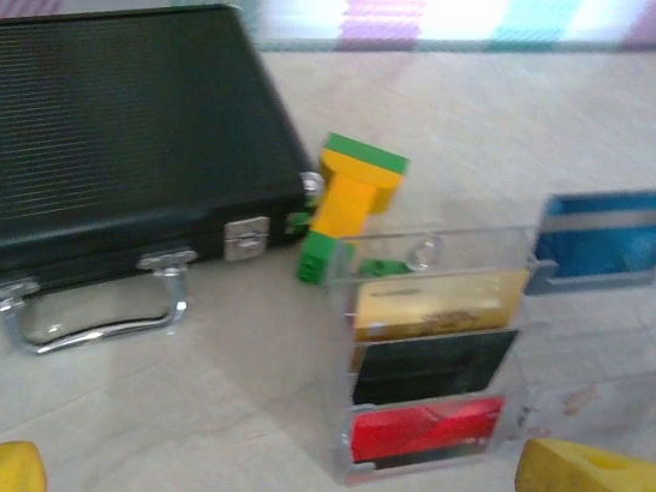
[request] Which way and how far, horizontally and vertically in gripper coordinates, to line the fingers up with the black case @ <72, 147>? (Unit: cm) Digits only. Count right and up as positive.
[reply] (-12.1, 2.6)
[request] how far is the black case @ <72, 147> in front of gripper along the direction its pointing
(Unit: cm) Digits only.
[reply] 22.0
